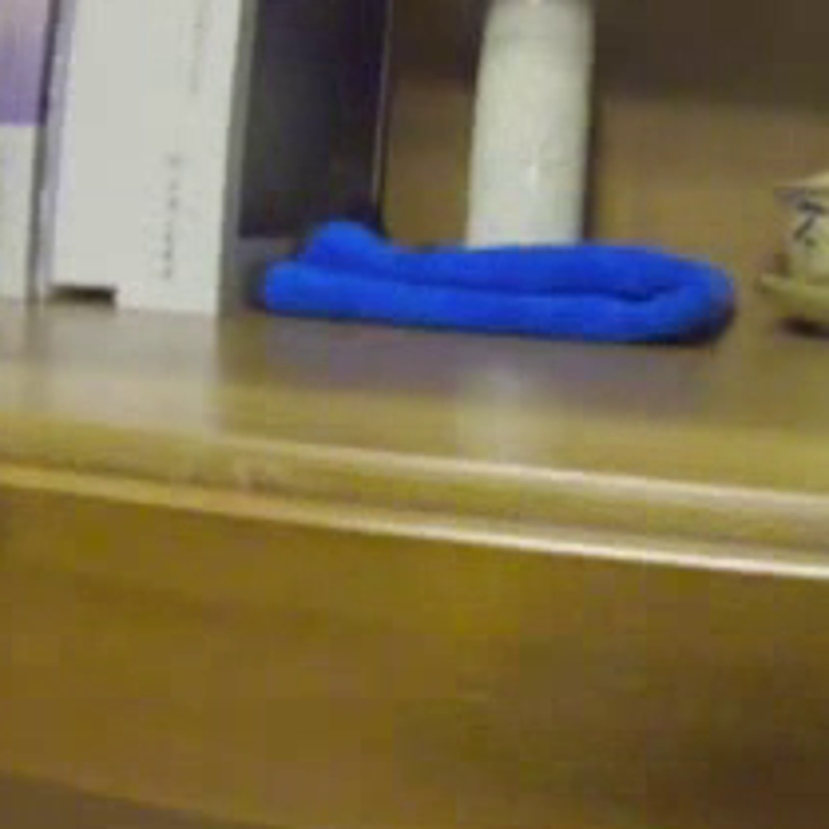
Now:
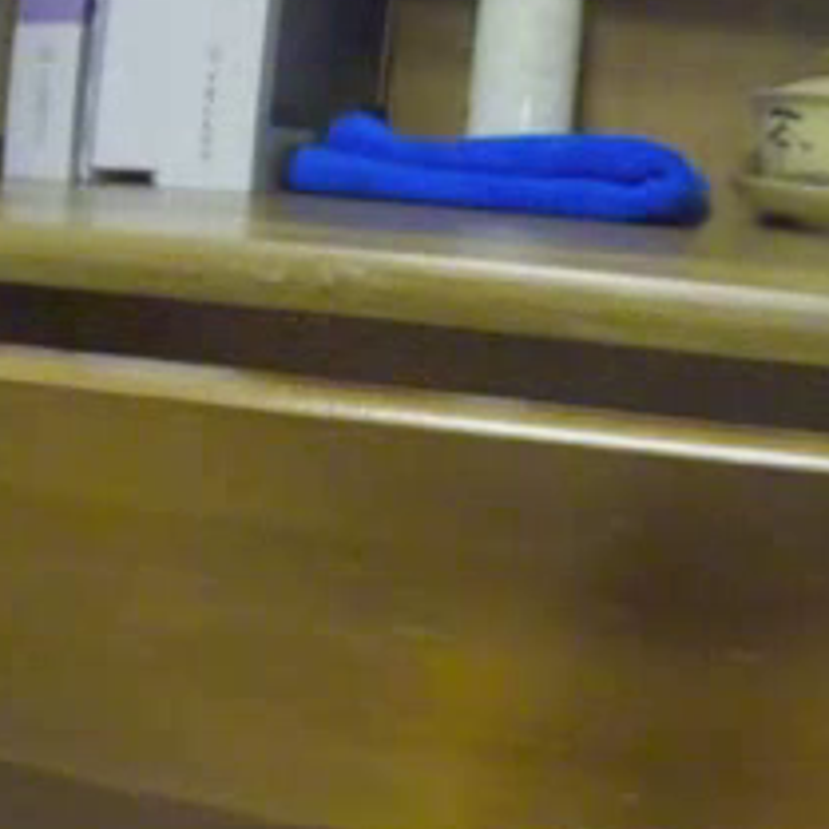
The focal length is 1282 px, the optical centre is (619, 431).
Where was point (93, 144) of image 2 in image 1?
[50, 259]
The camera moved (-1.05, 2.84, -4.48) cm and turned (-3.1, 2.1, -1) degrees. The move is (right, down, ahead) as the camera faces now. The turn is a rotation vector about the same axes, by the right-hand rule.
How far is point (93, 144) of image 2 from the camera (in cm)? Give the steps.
Match in image 1: (50, 259)
Lens distortion: too large to triangulate
Depth ≈ 41.9 cm
